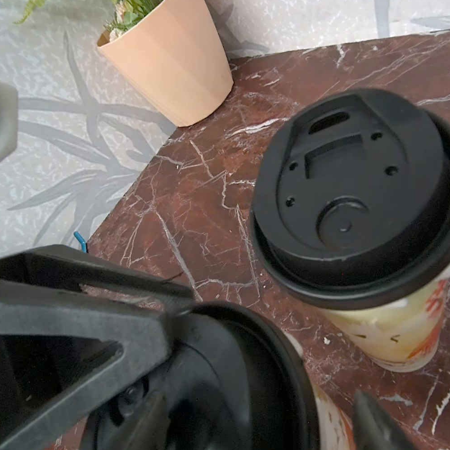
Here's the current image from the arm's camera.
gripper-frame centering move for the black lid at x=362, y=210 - 4 centimetres to the right; 5 centimetres up
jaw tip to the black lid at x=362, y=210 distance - 7 centimetres
